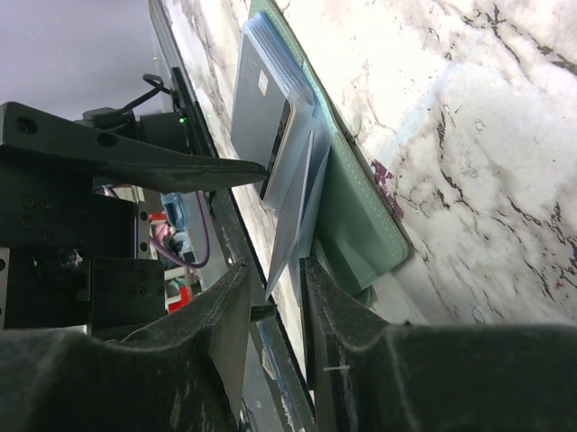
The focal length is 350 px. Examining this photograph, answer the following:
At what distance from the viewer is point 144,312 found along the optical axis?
203 millimetres

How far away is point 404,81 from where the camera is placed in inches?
4.46

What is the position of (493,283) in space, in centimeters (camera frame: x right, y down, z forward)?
(5.8, 1.8, 10.0)

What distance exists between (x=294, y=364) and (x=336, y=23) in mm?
276

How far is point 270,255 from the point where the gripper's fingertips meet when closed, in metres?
0.149

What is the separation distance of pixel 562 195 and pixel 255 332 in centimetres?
38.0

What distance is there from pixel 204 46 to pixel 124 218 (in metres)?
0.205

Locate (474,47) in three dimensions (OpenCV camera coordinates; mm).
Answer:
(46, -43, 88)

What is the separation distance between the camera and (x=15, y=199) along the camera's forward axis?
0.155 m

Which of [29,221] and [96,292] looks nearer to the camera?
[29,221]

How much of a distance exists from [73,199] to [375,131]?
15.0 cm

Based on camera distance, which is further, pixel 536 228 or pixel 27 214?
pixel 27 214

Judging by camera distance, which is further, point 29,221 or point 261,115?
point 261,115

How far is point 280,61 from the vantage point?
16.6 cm

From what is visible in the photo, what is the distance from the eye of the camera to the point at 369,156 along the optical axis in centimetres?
14.0

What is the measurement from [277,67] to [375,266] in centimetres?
10.2

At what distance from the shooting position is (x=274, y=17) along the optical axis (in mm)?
181

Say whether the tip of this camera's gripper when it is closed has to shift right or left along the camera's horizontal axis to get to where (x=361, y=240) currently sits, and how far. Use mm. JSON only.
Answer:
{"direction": "right", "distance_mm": 36}

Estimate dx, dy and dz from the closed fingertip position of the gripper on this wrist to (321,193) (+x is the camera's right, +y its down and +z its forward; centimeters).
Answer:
(2.0, -3.1, 2.3)

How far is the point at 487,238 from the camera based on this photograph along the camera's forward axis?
0.323ft

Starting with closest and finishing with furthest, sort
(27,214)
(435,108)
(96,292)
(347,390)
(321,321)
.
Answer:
(347,390)
(321,321)
(435,108)
(27,214)
(96,292)

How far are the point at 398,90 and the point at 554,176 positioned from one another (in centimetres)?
5.6

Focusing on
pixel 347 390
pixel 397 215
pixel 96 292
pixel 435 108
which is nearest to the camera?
pixel 347 390

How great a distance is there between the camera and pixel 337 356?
0.140 ft

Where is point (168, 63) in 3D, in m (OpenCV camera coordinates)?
(-0.198, -0.250, 0.564)

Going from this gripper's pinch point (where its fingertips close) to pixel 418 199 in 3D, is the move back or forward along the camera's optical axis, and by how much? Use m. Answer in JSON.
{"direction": "back", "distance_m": 0.029}

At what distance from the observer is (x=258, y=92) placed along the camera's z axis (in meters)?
0.188
